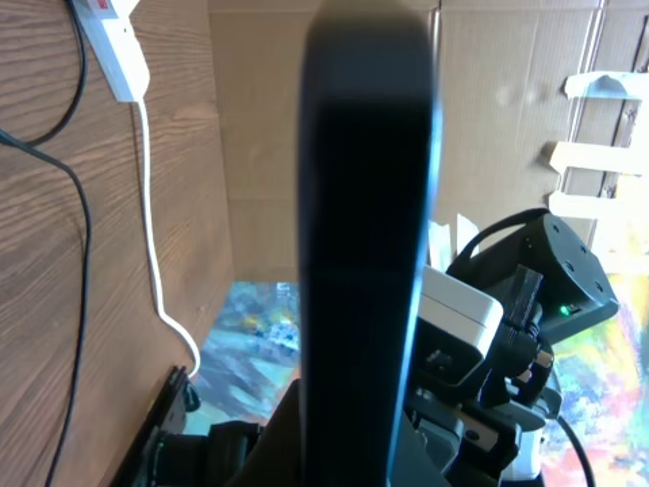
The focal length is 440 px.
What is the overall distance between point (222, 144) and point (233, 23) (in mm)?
239

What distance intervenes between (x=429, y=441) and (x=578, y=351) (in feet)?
3.820

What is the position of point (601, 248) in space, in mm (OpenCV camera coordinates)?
(649, 11, 1029)

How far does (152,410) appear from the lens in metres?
0.606

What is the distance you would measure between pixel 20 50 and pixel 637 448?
1658 millimetres

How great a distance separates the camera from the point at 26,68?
0.362 meters

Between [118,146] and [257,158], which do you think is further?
[257,158]

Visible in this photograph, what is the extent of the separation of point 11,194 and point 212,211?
537mm

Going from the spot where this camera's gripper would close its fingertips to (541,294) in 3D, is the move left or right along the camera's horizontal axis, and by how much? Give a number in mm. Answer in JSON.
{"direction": "right", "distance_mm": 116}

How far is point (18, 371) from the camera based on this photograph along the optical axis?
358mm

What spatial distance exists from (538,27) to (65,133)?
2.800 feet

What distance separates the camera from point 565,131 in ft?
3.045

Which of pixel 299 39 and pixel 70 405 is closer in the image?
pixel 70 405

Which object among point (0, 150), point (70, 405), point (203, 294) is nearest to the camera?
point (0, 150)

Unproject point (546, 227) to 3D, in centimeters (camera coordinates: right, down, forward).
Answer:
(12.1, -0.8, 24.0)

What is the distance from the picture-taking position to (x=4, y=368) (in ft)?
1.124

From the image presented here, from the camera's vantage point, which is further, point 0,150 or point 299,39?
point 299,39

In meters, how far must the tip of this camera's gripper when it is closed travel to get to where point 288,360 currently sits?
1.122

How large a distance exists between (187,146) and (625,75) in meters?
0.867

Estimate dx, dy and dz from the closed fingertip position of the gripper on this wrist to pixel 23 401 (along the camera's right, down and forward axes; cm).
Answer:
(-25.1, 9.8, 26.8)

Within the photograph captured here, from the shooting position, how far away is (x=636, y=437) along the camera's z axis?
4.113 feet

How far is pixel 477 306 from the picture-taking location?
0.540 ft

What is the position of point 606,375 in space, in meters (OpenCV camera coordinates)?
(0.757, 0.355, 1.175)

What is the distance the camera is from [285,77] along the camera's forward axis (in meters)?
0.897

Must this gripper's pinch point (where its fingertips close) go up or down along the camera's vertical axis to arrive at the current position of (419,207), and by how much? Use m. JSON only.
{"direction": "up", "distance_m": 0.037}

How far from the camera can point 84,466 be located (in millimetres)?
452

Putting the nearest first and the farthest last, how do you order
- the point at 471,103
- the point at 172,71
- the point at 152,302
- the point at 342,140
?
the point at 342,140
the point at 152,302
the point at 172,71
the point at 471,103
